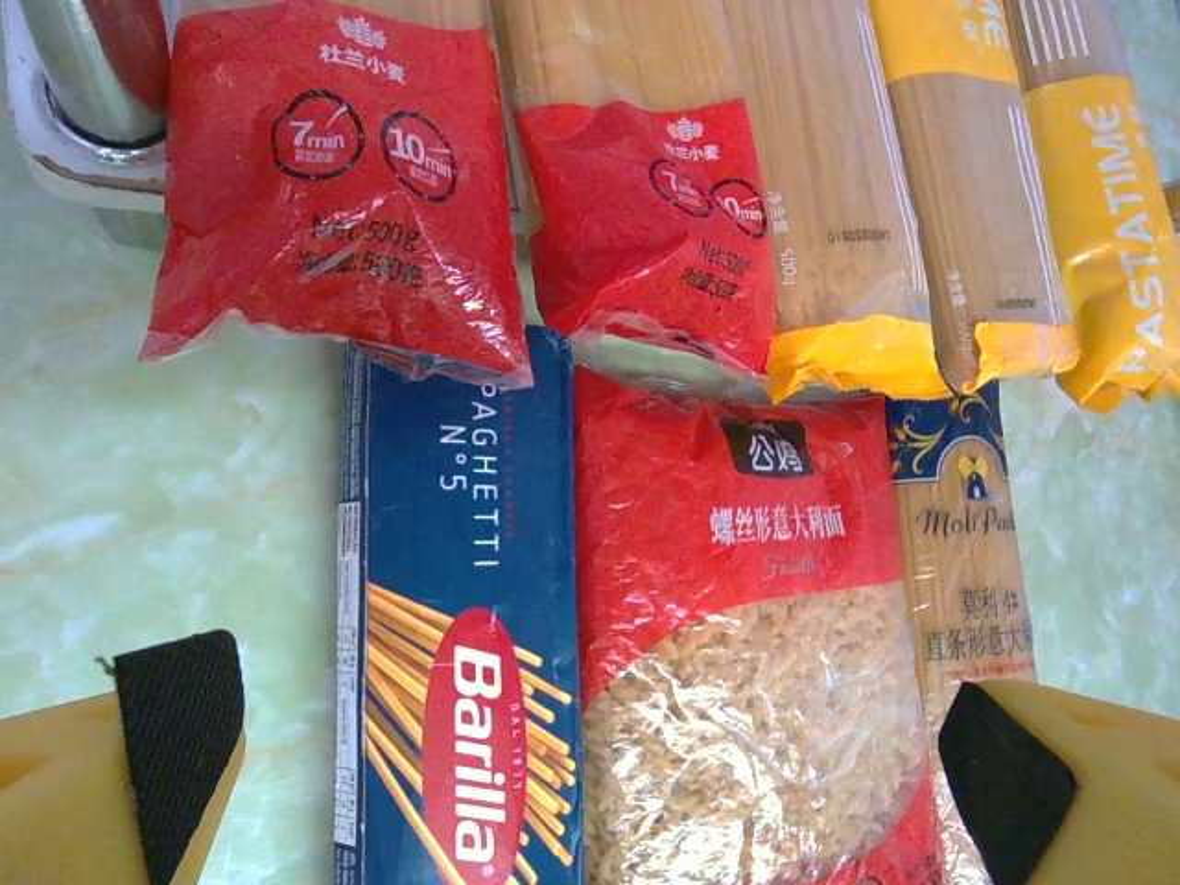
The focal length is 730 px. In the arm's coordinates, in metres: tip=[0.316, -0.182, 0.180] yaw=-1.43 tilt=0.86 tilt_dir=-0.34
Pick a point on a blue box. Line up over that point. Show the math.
Blue box: pixel (452, 627)
Spot straight below the gripper: (379, 632)
Gap right in the picture ≈ 0.021 m
Gap up in the picture ≈ 0.001 m
Picture right, in the arm's axes = (cos(yaw), sin(yaw)) = (cos(-1.43), sin(-1.43)) = (0.140, -0.990)
Picture up, in the arm's axes = (-sin(yaw), cos(yaw)) = (0.990, 0.140)
Move = gap right * picture right + gap up * picture up = 0.021 * (0.140, -0.990) + 0.001 * (0.990, 0.140) = (0.004, -0.021) m
Target = tip + move = (0.316, -0.182) + (0.004, -0.021) = (0.320, -0.203) m
Distance to move = sqrt(0.004^2 + (-0.021)^2) = 0.021 m
Already lined up (within 0.02 m)? 0.021 >= 0.02, so no
